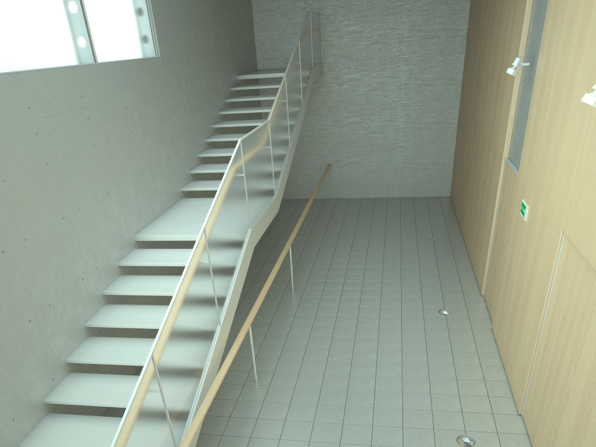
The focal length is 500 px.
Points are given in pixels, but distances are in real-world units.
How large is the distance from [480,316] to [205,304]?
14.5 ft

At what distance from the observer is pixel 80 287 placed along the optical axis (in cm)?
543

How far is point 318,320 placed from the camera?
7.52 meters

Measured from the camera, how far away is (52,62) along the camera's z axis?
5.51m

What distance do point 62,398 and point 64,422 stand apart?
0.25m

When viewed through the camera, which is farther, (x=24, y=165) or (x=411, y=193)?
(x=411, y=193)

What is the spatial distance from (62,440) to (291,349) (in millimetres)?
3266

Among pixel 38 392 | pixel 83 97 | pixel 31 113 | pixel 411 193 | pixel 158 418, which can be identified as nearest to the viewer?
pixel 158 418

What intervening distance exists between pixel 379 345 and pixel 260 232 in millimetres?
2195

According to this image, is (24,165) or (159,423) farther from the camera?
(24,165)

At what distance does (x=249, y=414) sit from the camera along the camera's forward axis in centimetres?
541

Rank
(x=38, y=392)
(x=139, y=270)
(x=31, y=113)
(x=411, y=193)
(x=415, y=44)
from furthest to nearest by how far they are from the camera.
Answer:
1. (x=411, y=193)
2. (x=415, y=44)
3. (x=139, y=270)
4. (x=31, y=113)
5. (x=38, y=392)

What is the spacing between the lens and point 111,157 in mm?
6364

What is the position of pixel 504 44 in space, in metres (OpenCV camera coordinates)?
(2.87, -2.36, 8.02)

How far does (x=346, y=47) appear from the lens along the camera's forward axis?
13005 millimetres

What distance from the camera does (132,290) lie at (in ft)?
19.0

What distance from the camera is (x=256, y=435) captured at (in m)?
5.05

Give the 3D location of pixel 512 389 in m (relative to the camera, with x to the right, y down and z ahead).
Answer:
(2.46, 1.83, 5.51)

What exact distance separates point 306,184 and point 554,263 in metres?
9.74

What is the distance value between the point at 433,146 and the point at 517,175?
7014 millimetres

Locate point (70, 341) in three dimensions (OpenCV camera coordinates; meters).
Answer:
(-2.38, 1.18, 5.13)

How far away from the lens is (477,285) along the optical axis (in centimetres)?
838

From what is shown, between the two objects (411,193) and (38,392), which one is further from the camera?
(411,193)
